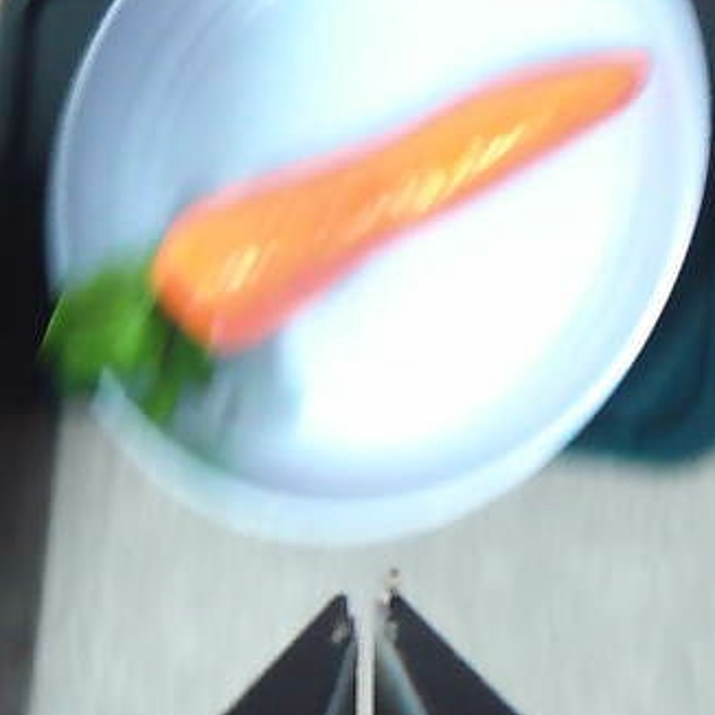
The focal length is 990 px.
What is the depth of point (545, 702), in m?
0.280
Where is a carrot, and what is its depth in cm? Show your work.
Position in the image: (257, 246)
Edges: (167, 312), (549, 64)
Size in the image = √((549 − 167)² + (312 − 64)²) = 455 px
Real size ≈ 12.2 cm
Depth = focal length × real size ÷ size in the image = 990 × 12.2 ÷ 455 = 26.5 cm
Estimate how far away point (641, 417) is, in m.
0.264
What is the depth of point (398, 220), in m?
0.266
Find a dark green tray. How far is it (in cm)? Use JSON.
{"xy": [687, 393], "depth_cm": 26.0}
